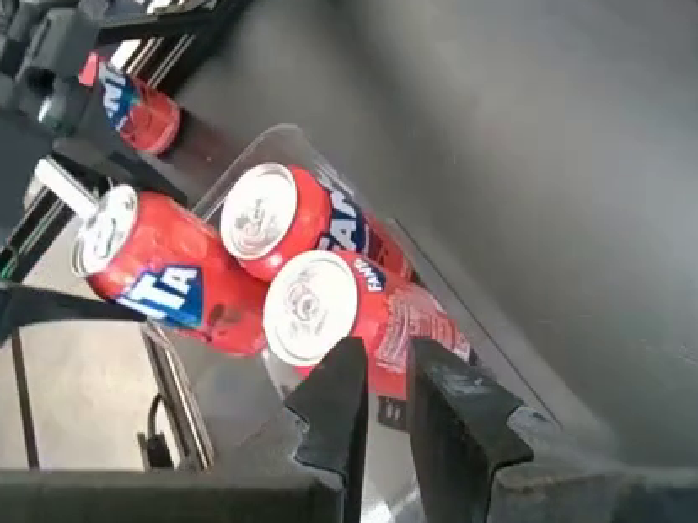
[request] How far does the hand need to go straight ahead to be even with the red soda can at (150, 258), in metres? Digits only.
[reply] 0.168
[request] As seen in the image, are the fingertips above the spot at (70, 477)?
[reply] yes
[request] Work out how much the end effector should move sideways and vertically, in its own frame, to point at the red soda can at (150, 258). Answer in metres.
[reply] left: 0.103; down: 0.037
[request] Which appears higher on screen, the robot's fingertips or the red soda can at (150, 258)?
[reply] the red soda can at (150, 258)
